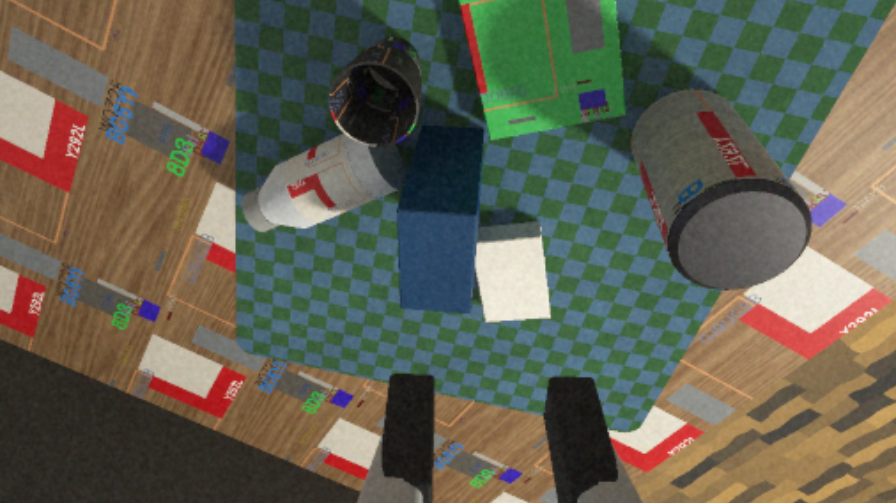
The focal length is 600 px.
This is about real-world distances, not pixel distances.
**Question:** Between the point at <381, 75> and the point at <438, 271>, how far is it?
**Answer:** ~0.135 meters

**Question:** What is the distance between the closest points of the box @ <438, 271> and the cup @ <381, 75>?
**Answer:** ~0.021 meters

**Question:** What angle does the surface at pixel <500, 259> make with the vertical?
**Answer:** ~90 deg

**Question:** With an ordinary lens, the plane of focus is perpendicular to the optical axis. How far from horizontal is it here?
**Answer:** ~37 deg

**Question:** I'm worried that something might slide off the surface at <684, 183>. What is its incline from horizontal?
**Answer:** ~90 deg

